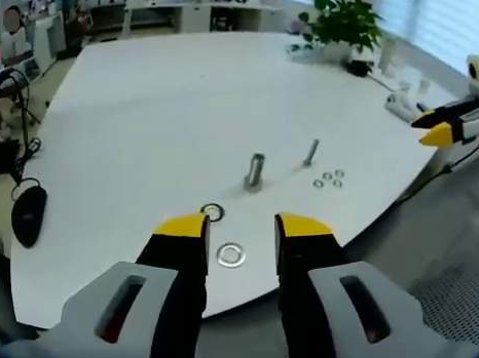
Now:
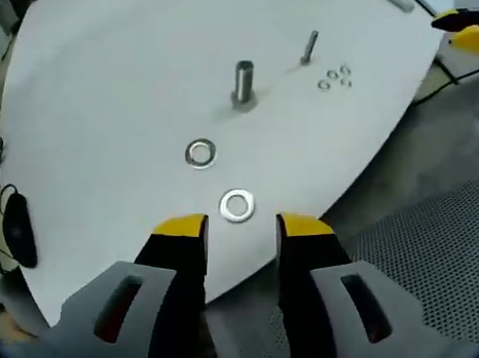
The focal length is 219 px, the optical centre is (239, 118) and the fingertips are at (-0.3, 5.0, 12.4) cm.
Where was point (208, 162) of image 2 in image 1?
[216, 220]
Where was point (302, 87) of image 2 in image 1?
[301, 183]
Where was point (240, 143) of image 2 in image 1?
[245, 214]
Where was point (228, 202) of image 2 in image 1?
[225, 251]
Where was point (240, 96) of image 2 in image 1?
[251, 180]
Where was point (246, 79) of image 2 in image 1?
[258, 167]
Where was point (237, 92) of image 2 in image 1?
[250, 177]
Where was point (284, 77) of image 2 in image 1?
[287, 173]
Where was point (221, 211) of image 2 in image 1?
[218, 257]
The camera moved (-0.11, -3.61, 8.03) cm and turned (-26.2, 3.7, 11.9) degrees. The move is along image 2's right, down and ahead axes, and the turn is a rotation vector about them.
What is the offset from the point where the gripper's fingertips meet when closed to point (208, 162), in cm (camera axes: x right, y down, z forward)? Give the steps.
Same point in image 1: (216, 220)
Lens distortion: too large to triangulate
Depth by eye ~ 23.7 cm
Right of the camera = (x - centre x) * depth / focal length = (208 - 239) * 23.7 / 219 = -3.4 cm
Down from the camera = (y - centre y) * depth / focal length = (162 - 118) * 23.7 / 219 = 4.8 cm
From the fingertips = (right, down, depth) - fingertips = (-3.4, 4.8, 23.7) - (-0.3, 5.0, 12.4) = (-3.1, -0.2, 11.3) cm
Between the fingers? no
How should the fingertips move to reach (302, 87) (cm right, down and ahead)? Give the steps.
Same point in image 1: (301, 183)
Lens distortion: too large to triangulate
Depth by eye ~ 29.1 cm
Right of the camera ~ 8.8 cm
Down from the camera ~ -4.3 cm
From the fingertips = (right, down, depth) - fingertips = (8.8, -4.3, 29.1) - (-0.3, 5.0, 12.4) = (9.1, -9.3, 16.7) cm
Between the fingers? no
